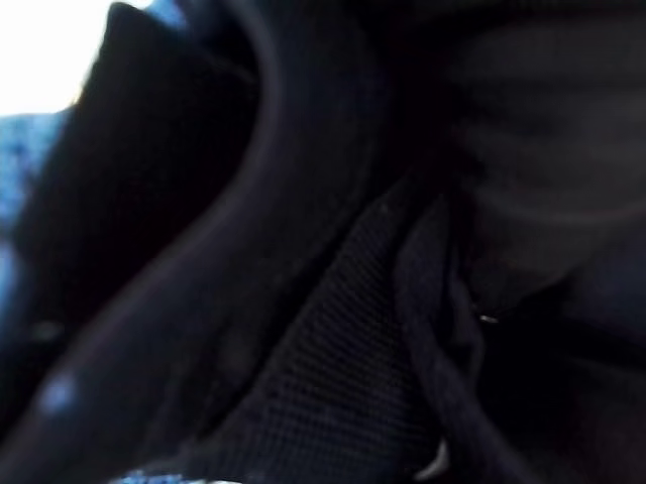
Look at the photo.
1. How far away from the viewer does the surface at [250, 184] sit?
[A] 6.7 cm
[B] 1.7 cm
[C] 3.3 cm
[A] 6.7 cm
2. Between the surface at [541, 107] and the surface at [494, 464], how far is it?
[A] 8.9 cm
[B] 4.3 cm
[A] 8.9 cm
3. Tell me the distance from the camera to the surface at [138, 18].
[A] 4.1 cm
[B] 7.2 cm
[B] 7.2 cm
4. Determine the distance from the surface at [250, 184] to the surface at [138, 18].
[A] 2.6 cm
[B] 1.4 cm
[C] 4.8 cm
[C] 4.8 cm
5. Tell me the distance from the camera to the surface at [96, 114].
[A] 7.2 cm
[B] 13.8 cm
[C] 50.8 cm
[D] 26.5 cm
[A] 7.2 cm
